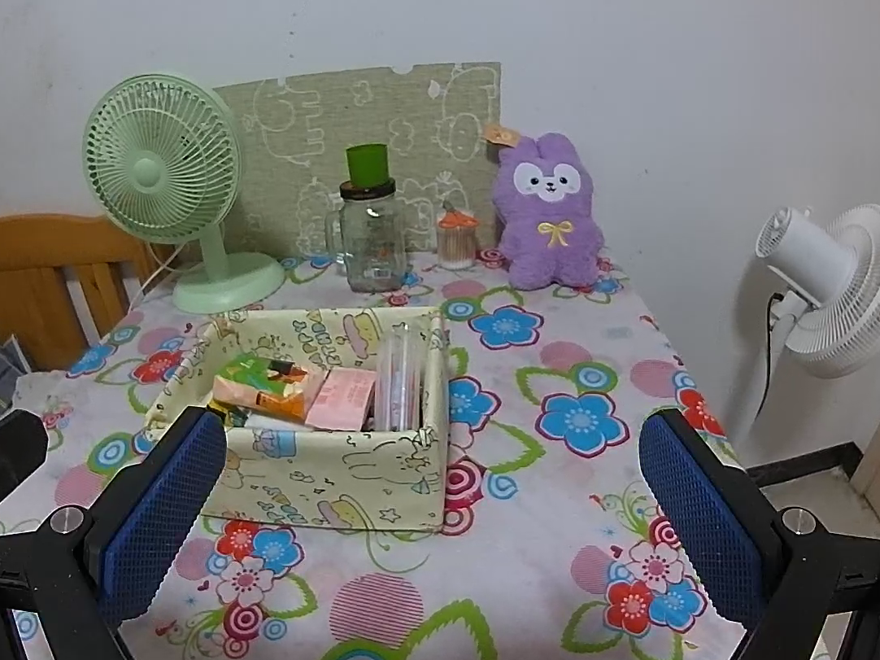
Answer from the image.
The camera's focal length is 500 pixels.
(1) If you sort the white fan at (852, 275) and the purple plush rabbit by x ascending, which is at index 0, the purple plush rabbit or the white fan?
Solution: The purple plush rabbit.
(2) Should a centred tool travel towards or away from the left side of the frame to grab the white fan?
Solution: Away from.
